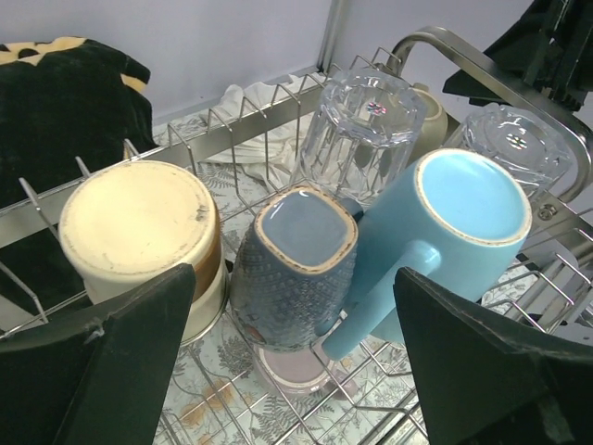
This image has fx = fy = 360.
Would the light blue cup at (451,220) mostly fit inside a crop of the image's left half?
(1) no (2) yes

1

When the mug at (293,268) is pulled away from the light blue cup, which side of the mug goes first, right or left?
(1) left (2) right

1

